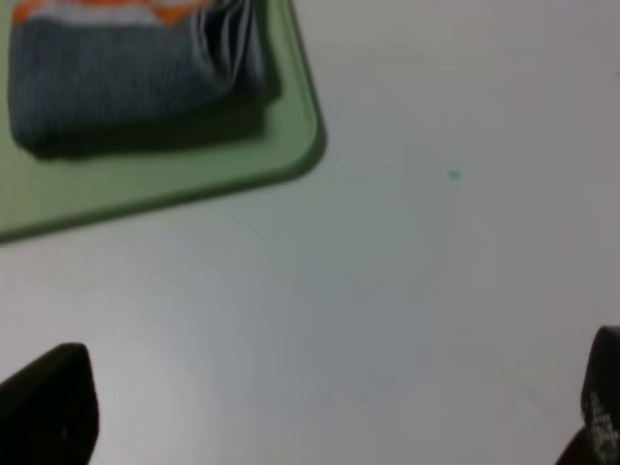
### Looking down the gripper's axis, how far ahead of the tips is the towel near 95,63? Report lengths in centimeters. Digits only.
26.5

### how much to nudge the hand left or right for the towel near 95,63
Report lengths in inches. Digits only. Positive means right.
-5.2

